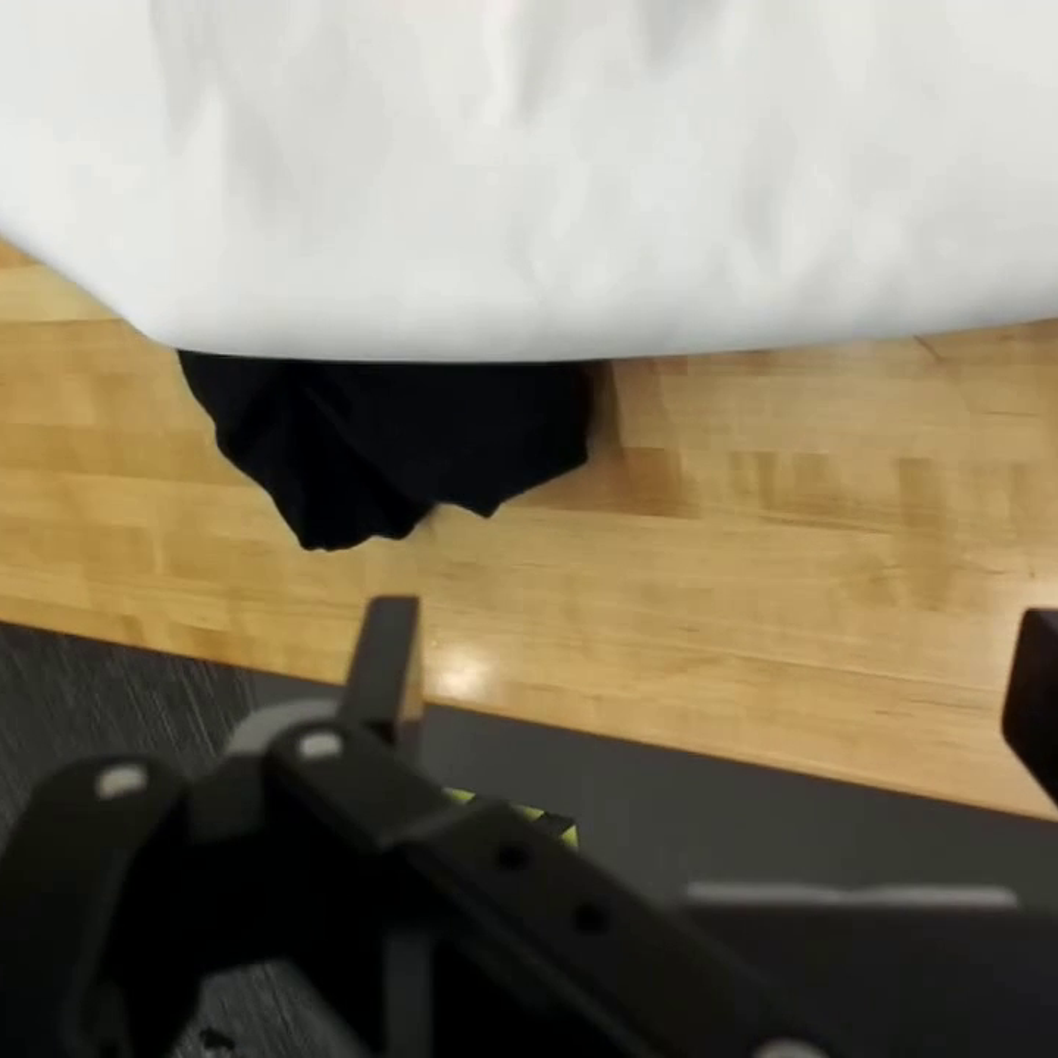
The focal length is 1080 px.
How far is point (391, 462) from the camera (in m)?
0.383
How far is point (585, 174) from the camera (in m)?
0.303
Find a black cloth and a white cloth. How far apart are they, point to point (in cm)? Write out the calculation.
Black cloth: pixel (407, 441), depth ≈ 37.6 cm
White cloth: pixel (613, 163), depth ≈ 30.0 cm
Difference in the image plane ≈ 9.7 cm
Depth difference = 37.6 - 30.0 = 7.6 cm
Distance = √(difference in the image plane² + depth difference²) = √(9.7² + 7.6²) = 12.3 cm
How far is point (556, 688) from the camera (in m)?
0.442
